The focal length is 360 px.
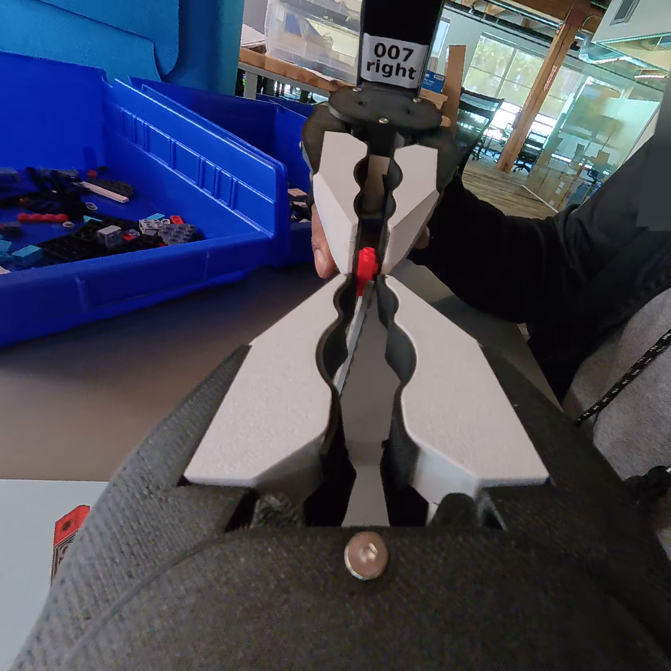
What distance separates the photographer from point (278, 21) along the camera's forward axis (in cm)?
128.0

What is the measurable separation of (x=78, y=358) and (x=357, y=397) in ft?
0.564

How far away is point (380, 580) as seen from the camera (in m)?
0.050

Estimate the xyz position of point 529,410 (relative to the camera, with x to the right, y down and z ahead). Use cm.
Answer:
(4.2, 1.6, 7.4)

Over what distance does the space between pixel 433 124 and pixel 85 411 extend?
25.2 centimetres

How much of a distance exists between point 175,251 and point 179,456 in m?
0.204

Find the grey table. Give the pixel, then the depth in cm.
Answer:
[79,396], 20.8 cm

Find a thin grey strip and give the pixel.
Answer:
(350, 336)

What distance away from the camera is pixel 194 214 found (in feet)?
1.152

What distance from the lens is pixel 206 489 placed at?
67 mm

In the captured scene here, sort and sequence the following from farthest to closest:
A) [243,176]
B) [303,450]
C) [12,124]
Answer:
[12,124]
[243,176]
[303,450]

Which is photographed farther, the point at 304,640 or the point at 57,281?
the point at 57,281

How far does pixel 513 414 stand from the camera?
0.074m

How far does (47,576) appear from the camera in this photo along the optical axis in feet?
0.483

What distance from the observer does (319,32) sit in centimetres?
131.0

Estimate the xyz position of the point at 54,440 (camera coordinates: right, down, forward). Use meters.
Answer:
(-0.133, 0.049, 0.187)

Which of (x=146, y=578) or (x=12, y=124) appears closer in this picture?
(x=146, y=578)

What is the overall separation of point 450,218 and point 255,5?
8.500 feet

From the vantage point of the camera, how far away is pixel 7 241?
27.8cm
